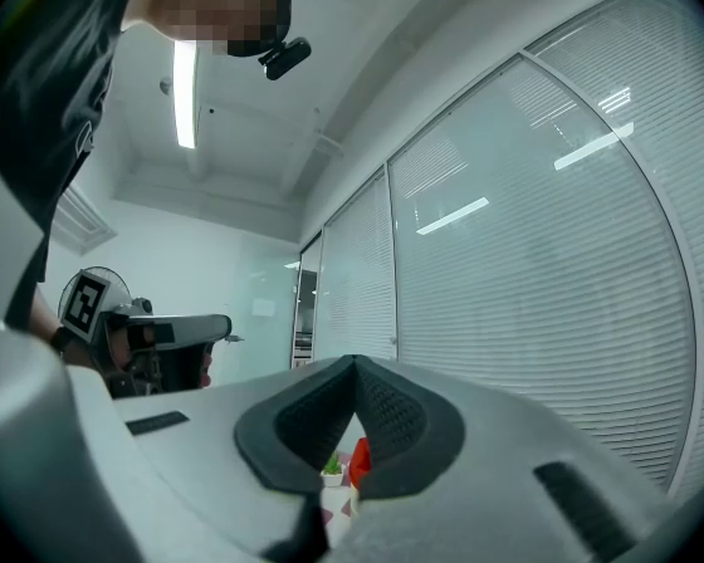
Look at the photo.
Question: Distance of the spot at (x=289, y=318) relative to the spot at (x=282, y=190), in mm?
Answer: 1935

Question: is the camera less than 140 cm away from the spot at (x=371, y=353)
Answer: yes

